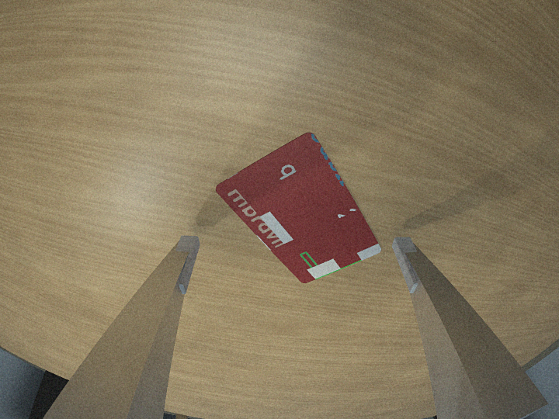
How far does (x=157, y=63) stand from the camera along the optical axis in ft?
0.330

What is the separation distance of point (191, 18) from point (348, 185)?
3.97 inches

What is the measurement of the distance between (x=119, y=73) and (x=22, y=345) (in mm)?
564

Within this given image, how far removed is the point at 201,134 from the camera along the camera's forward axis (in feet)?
0.396

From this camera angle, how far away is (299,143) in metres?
0.122

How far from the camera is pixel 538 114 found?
0.343ft

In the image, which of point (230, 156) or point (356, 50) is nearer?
point (356, 50)

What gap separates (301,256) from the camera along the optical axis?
0.538 feet

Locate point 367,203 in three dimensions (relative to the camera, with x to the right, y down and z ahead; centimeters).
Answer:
(4.4, -0.3, 14.2)

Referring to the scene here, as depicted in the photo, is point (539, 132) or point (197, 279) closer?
point (539, 132)

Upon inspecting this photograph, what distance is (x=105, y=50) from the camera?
9.5 cm

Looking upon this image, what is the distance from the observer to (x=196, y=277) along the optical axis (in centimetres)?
17.9

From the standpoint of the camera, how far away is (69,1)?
0.257 ft

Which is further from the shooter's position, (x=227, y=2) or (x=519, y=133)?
(x=519, y=133)

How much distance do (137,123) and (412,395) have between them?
512mm

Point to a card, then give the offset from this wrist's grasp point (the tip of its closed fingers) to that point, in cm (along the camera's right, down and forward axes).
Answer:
(301, 209), offset (0.1, -1.6, -0.3)

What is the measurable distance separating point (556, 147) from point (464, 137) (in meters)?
0.075

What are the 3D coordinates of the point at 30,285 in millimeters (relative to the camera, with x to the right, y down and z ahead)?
(-246, 76, 207)
